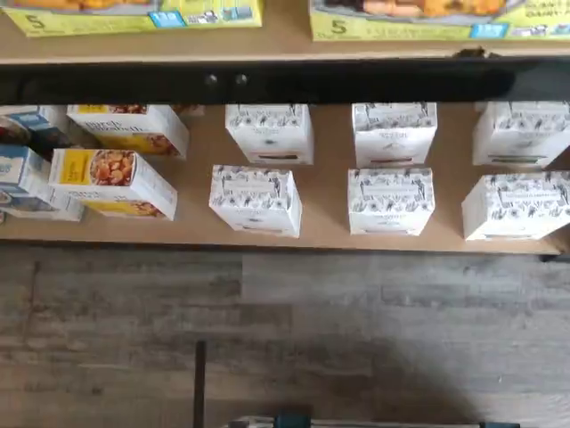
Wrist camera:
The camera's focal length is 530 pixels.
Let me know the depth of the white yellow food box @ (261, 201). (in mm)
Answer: 796
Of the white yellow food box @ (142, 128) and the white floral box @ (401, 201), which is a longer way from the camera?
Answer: white yellow food box
